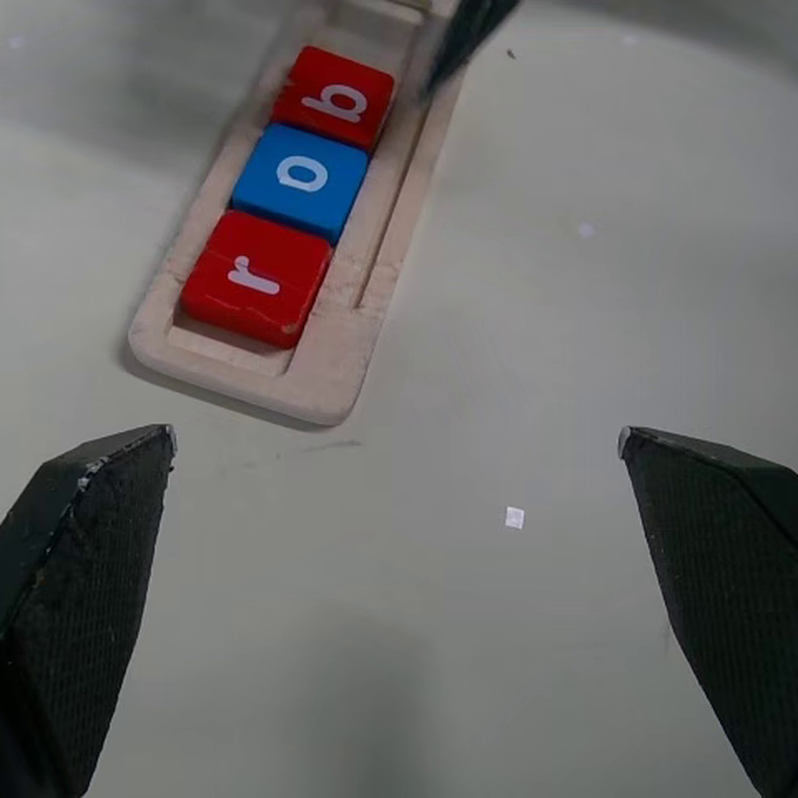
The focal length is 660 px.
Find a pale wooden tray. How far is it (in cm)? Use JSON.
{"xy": [306, 384], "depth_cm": 16.1}
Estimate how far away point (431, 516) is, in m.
0.154
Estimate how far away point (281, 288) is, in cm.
16.6
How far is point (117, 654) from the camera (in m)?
0.079
